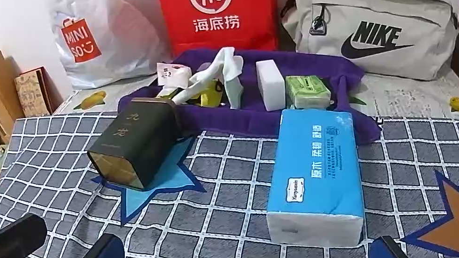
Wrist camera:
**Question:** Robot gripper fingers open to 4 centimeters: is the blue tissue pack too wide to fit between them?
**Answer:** Yes

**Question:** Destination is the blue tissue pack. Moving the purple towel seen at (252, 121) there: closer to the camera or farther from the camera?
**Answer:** Closer

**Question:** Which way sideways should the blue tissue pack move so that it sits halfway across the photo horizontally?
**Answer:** Left

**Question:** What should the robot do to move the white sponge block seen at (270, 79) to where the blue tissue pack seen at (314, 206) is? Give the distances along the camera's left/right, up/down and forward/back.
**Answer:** 2.4 centimeters to the right / 15.5 centimeters down / 16.9 centimeters back

